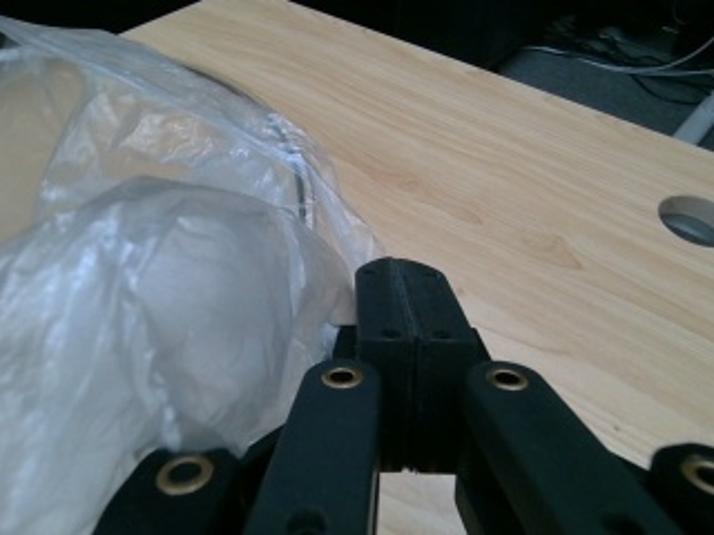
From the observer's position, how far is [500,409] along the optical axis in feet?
0.21

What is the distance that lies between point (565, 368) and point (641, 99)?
1.70 meters

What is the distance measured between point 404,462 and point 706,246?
0.31 m

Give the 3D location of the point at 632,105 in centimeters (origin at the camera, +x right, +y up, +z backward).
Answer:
(89.9, 52.8, -157.7)

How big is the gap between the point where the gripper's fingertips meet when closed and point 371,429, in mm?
55

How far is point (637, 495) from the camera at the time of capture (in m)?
0.05

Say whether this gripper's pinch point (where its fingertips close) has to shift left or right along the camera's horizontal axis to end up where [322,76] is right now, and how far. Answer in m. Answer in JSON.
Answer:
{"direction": "left", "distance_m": 0.040}

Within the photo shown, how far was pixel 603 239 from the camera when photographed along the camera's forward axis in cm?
31.2

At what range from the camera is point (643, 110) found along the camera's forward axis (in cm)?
156.4

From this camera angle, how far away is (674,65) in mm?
1661

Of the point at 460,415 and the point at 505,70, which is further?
the point at 505,70

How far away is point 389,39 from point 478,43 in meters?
1.09

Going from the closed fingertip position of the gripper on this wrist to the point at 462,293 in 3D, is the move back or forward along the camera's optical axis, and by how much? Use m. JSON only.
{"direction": "forward", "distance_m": 0.172}

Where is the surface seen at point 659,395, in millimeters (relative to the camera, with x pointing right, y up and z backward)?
(151, -64, -242)

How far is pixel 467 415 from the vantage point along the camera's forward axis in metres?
0.07

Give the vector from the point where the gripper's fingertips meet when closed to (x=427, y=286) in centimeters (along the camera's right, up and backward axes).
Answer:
(0.7, 0.2, 0.9)

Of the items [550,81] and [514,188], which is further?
[550,81]

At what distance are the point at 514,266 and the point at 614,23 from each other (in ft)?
6.43

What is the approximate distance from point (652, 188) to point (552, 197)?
0.243 feet

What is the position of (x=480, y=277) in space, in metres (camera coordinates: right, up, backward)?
(0.074, -0.006, -0.292)

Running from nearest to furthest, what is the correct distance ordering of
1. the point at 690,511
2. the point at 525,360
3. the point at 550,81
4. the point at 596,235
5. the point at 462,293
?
the point at 690,511 → the point at 525,360 → the point at 462,293 → the point at 596,235 → the point at 550,81

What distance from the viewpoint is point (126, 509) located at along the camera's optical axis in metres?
0.05

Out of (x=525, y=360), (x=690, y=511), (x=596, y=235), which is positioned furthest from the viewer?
(x=596, y=235)

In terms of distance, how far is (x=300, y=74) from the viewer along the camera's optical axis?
0.45 m

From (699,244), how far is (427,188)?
177mm

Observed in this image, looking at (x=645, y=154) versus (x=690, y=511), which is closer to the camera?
(x=690, y=511)

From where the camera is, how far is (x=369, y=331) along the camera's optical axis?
3.25 inches
